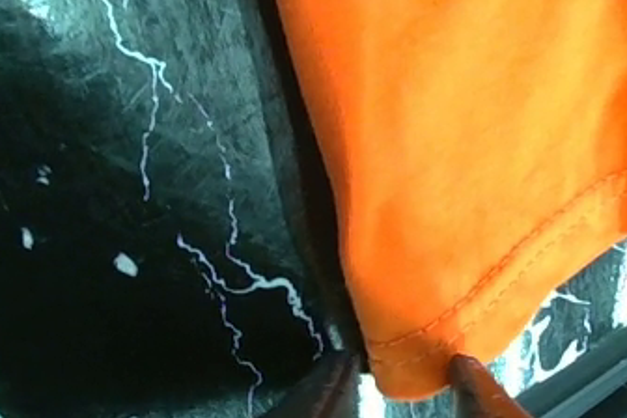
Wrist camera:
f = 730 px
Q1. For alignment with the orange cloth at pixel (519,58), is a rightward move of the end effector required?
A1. Yes

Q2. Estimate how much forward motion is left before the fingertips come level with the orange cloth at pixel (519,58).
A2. 1.6 in from the fingertips.

